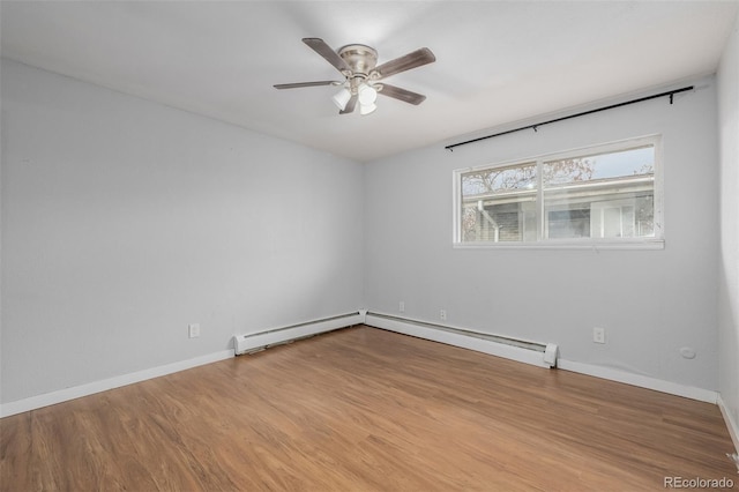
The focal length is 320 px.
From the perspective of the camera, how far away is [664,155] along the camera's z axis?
2547 millimetres

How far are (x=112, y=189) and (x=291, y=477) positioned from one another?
260cm

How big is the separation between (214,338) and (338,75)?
8.94ft

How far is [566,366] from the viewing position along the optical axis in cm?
297

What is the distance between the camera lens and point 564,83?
100 inches

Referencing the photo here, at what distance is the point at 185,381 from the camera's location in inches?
108

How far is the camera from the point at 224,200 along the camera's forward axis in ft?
11.0

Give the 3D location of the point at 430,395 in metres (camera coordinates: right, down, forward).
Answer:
(0.47, 1.15, 2.47)

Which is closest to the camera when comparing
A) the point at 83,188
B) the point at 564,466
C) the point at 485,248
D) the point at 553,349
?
the point at 564,466

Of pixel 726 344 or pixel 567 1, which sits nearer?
pixel 567 1

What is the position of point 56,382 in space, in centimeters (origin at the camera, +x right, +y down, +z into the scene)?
(-231, 101, 237)

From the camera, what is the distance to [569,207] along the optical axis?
3.11m

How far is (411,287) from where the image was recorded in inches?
170

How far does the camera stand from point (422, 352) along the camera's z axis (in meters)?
3.51

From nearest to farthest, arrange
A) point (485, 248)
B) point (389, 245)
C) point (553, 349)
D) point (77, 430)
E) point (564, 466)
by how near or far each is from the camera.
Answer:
point (564, 466) → point (77, 430) → point (553, 349) → point (485, 248) → point (389, 245)

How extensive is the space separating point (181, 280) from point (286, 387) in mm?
1440

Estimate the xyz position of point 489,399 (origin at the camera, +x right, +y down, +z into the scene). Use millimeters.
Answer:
(894, 1145, 2406)

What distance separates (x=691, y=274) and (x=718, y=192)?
0.62m

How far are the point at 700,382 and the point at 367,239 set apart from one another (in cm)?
371

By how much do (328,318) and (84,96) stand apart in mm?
3309

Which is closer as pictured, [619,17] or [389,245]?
[619,17]

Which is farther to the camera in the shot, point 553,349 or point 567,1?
point 553,349

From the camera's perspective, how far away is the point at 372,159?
4820 millimetres
